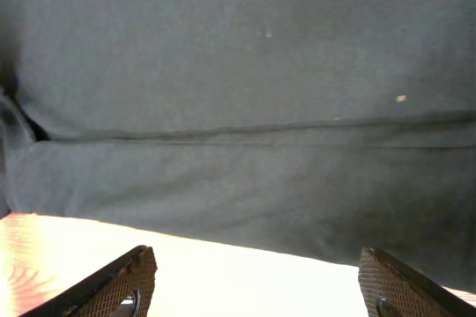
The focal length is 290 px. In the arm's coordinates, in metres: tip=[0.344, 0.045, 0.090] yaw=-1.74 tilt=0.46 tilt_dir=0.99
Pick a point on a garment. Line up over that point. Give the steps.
Garment: at (291, 127)
Going straight down, the gripper lands at: (322, 177)
Gap right in the image ≈ -0.022 m
Gap up in the image ≈ 0.031 m
Image right, in the arm's axes = (cos(yaw), sin(yaw)) = (cos(-1.74), sin(-1.74)) = (-0.168, -0.986)
Image up, in the arm's axes = (-sin(yaw), cos(yaw)) = (0.986, -0.168)
Move = gap right * image right + gap up * image up = -0.022 * (-0.168, -0.986) + 0.031 * (0.986, -0.168) = (0.034, 0.016) m
New position = tip + move = (0.344, 0.045) + (0.034, 0.016) = (0.378, 0.061) m
Distance to move = sqrt(0.034^2 + 0.016^2) = 0.038 m
Lined up already (within 0.02 m)? 0.038 >= 0.02, so no
